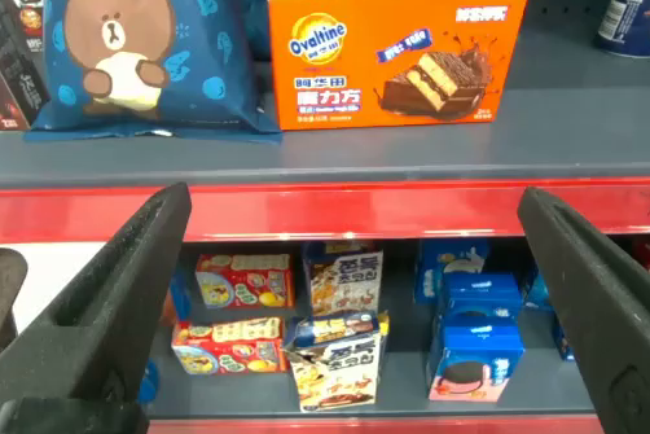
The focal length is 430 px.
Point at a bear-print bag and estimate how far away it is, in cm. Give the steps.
Pixel: (140, 49)
Endpoints: (43, 58), (250, 58)
Size in the image = 250 − 43 = 207 px
True size ≈ 14.6 cm
Distance from the camera = focal length × true size ÷ size in the image = 430 × 14.6 ÷ 207 = 30.3 cm
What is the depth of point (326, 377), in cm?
53.1
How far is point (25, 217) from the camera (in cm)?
30.4
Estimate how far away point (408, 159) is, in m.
0.31
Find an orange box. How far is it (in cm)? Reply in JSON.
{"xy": [396, 56], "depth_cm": 30.5}
